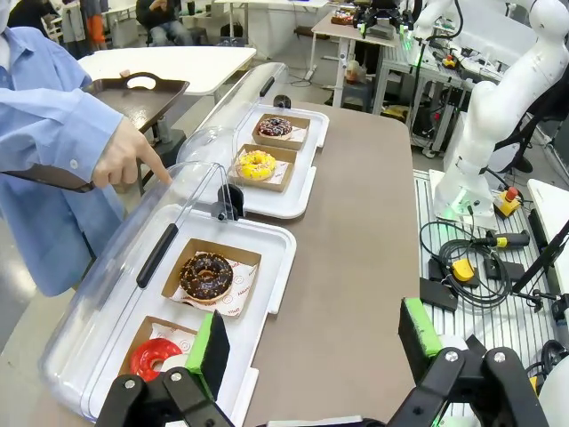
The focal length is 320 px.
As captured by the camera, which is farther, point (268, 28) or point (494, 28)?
point (268, 28)

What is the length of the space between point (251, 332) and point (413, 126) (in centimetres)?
236.2

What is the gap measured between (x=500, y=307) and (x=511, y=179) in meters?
2.18

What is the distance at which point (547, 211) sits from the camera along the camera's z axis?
33.02 inches

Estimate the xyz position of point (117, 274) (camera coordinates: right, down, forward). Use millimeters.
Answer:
(-193, 66, 340)

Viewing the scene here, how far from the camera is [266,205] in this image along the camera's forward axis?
68.5 cm

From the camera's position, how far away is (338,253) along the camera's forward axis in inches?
24.56

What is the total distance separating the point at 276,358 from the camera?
47.7 cm

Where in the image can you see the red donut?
[158,358]

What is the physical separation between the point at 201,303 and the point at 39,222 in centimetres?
35.0

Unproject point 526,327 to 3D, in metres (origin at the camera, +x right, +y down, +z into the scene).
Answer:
(0.644, 0.291, 0.644)

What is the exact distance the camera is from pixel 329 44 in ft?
14.03

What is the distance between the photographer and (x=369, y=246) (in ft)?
2.10

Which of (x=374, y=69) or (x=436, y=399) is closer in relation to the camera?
(x=436, y=399)

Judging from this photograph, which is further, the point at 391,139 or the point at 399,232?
the point at 391,139

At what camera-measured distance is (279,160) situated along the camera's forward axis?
805 mm

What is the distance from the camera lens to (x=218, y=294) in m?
0.52

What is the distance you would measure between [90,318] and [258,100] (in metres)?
0.52
